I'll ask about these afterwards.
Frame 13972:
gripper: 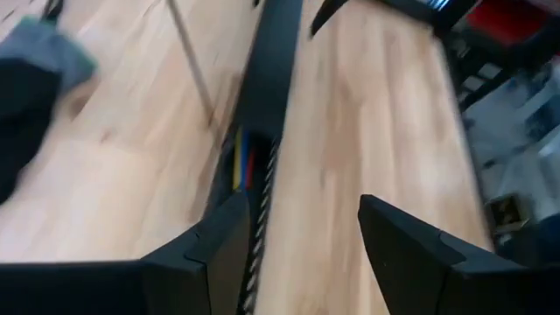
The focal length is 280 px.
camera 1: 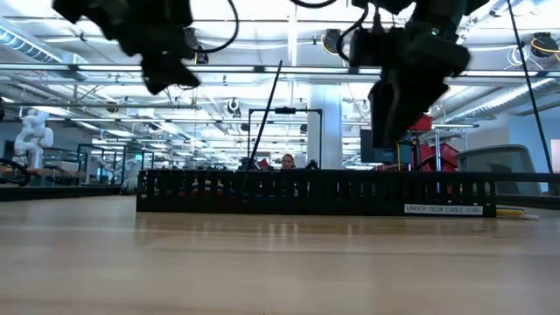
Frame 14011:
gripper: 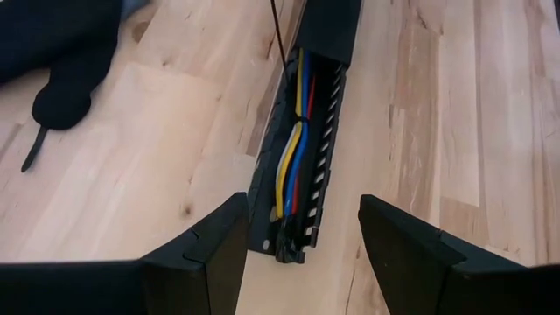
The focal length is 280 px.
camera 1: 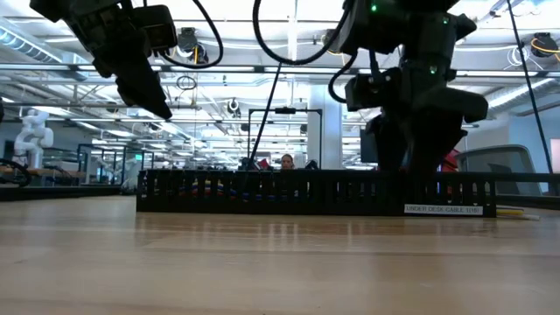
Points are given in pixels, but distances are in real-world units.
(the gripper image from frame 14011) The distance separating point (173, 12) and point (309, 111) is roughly 6.6 inches.
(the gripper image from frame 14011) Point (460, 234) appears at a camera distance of 10.4 inches.
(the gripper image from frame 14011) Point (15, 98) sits 8.6 inches from the camera.
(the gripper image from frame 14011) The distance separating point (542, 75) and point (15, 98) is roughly 22.5 inches.
